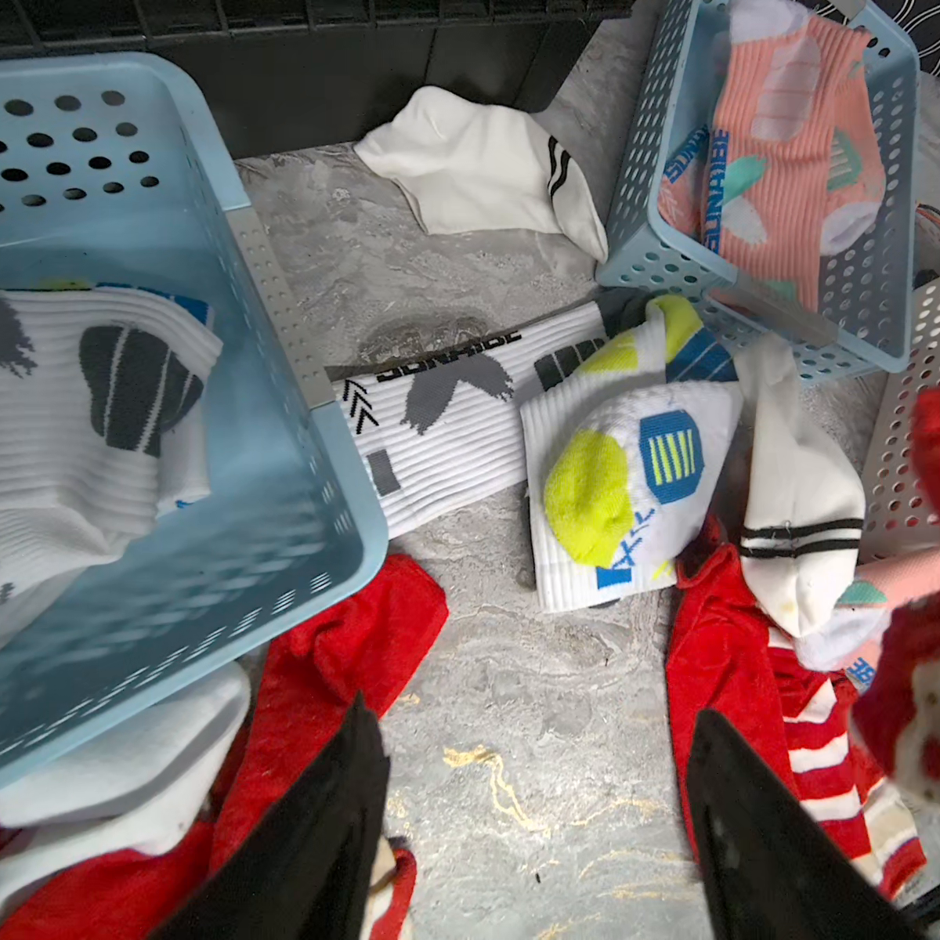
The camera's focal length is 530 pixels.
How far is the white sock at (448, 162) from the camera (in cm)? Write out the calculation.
Physical size ≈ 13.7 cm
Edge pixels: (355, 147), (586, 185)
Apparent size = √((586 − 355)² + (185 − 147)²) = 234 px
Depth = focal length × physical size ÷ apparent size = 530 × 13.7 ÷ 234 = 31.0 cm
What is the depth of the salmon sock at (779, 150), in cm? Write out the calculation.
Physical size ≈ 8.4 cm
Edge pixels: (712, 137), (831, 160)
Apparent size = √((831 − 712)² + (160 − 137)²) = 121 px
Depth = focal length × physical size ÷ apparent size = 530 × 8.4 ÷ 121 = 36.8 cm
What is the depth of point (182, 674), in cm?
16.9
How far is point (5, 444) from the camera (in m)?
0.180
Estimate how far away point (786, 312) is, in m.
0.315
